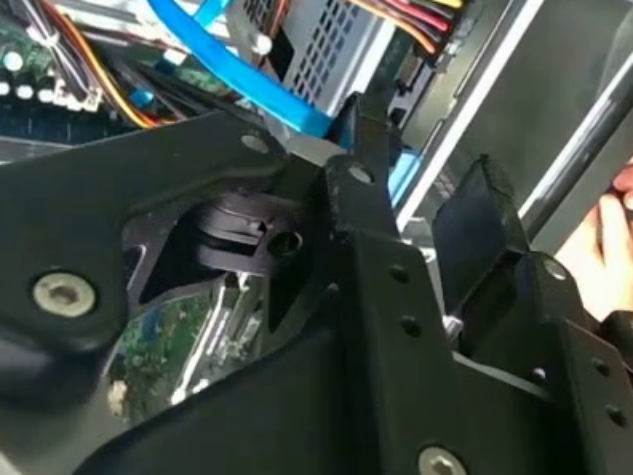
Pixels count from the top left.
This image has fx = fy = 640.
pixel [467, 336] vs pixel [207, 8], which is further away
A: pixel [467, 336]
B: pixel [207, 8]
B
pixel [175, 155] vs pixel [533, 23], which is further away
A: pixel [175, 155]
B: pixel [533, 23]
B
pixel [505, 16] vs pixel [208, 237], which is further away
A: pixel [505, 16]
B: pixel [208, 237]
A
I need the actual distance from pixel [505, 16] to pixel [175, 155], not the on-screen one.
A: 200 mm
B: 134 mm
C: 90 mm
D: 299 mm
B
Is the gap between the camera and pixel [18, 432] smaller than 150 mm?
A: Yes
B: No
A
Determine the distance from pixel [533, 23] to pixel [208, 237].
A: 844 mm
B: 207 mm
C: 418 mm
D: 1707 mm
B
